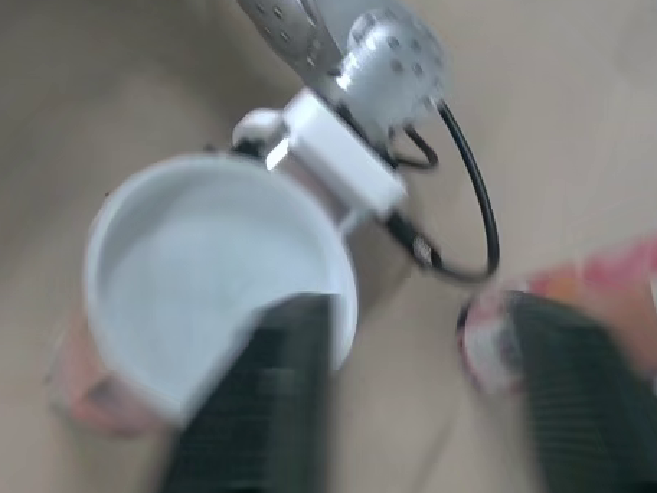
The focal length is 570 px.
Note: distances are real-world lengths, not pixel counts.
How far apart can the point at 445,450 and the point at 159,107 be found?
0.238 metres

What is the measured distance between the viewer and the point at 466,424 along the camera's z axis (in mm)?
321

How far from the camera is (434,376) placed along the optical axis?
1.049ft

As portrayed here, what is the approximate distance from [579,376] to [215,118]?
0.857 feet

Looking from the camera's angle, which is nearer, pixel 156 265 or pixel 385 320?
pixel 156 265

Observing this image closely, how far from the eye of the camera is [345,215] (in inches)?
8.05

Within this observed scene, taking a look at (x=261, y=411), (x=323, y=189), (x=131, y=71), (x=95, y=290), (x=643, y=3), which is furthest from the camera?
(x=643, y=3)

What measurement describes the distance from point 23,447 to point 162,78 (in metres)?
0.180

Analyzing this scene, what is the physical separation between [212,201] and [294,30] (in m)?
0.130

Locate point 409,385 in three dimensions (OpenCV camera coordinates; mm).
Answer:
(45, 77, 311)

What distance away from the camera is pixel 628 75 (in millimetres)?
500

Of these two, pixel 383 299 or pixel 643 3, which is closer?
pixel 383 299

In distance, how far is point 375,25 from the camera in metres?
0.232

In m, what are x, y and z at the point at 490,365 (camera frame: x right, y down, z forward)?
(0.093, 0.068, 0.317)

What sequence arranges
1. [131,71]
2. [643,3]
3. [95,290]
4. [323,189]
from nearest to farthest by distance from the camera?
1. [95,290]
2. [323,189]
3. [131,71]
4. [643,3]

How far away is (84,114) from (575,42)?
40.1 centimetres

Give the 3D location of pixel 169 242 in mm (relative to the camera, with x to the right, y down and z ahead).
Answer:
(-36, -1, 131)

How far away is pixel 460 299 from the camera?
341 millimetres

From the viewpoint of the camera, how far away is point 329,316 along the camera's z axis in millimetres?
89

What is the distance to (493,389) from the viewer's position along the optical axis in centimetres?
32.8

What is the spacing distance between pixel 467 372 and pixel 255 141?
202 millimetres

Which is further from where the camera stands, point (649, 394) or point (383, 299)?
point (383, 299)

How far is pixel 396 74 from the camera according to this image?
23.0 cm
